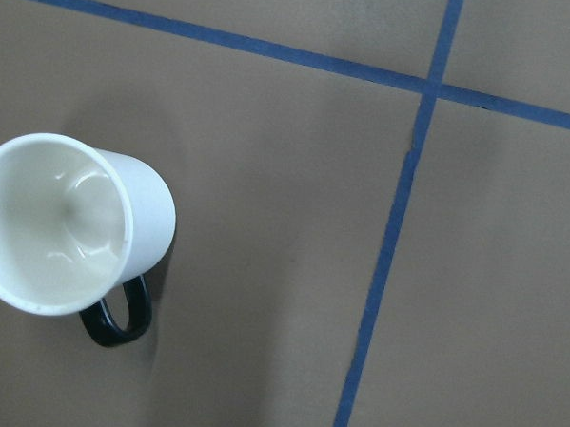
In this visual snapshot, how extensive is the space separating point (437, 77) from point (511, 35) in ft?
0.18

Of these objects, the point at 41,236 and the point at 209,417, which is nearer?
the point at 41,236

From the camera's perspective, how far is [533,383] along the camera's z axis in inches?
11.90

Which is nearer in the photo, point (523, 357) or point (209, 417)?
point (523, 357)

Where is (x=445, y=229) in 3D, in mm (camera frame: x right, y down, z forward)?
(111, 11, 302)

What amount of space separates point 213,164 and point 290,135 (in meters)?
0.06

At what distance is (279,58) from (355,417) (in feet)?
0.85

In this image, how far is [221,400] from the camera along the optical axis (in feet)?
1.05

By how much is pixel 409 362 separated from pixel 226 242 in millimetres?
155

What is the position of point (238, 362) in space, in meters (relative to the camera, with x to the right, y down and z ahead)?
(-0.034, 0.108, 0.319)

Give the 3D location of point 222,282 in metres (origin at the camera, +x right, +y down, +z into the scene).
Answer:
(-0.045, 0.050, 0.317)

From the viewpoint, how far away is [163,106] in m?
0.31

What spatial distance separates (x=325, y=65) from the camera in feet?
0.99

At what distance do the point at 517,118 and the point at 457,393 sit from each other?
0.637 feet

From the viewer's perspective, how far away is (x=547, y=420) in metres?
0.30

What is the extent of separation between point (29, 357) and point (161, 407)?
0.350 ft

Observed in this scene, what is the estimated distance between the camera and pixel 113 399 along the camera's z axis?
0.33m

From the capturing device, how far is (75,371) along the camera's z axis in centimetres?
33.0

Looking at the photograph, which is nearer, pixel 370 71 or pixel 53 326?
pixel 370 71

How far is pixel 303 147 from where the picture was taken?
0.31 m

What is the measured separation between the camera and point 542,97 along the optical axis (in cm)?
29.2
